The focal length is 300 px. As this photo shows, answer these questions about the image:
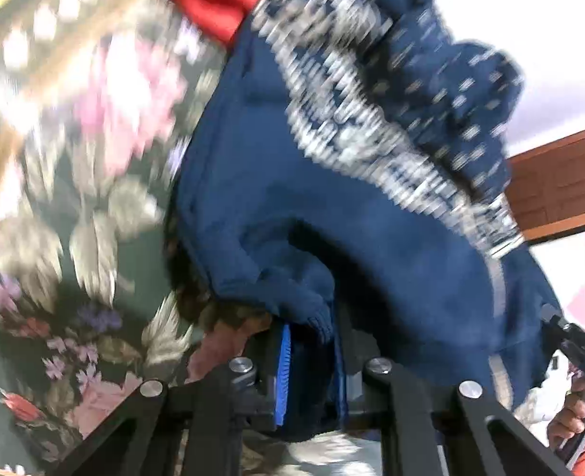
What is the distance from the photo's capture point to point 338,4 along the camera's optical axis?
157mm

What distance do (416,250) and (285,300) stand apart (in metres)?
0.088

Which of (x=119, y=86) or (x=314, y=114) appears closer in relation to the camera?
(x=119, y=86)

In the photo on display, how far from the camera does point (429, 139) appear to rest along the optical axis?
22.1 cm

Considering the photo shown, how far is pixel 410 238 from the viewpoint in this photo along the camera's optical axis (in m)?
0.153

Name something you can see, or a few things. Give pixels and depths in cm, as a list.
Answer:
- navy sweater [336, 214]: 14.4 cm
- floral bedspread [72, 238]: 8.4 cm

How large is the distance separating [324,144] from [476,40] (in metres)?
1.740

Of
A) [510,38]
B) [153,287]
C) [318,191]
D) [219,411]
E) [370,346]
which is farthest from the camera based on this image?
[510,38]

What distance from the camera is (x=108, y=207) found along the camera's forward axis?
9.4 centimetres

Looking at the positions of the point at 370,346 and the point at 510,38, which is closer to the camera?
the point at 370,346

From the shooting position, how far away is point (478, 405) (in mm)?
53

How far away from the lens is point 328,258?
5.22 inches

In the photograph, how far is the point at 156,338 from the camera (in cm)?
11.8

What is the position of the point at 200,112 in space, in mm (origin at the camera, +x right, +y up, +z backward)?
(-44, 59, -126)

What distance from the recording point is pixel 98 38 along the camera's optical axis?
0.078 m

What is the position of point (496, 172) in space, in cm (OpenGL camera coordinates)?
(18.3, 5.9, -21.5)

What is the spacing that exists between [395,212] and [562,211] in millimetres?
2128

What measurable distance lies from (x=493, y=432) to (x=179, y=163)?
0.145m
